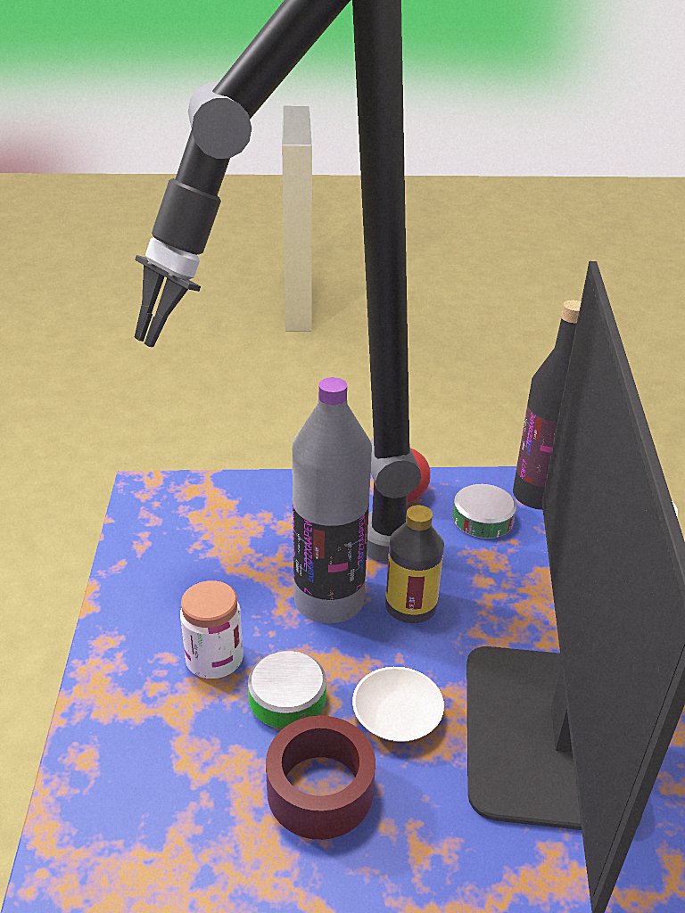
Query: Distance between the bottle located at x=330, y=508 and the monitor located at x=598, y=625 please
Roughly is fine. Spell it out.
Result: three hundred thirty-eight millimetres
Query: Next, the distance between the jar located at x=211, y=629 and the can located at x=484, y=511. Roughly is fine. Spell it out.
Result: four hundred twenty-nine millimetres
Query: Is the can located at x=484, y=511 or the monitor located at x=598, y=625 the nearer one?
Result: the monitor
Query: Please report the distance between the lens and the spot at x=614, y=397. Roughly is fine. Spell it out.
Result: seven hundred thirty-six millimetres
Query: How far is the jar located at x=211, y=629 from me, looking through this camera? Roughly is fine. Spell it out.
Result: nine hundred forty-eight millimetres
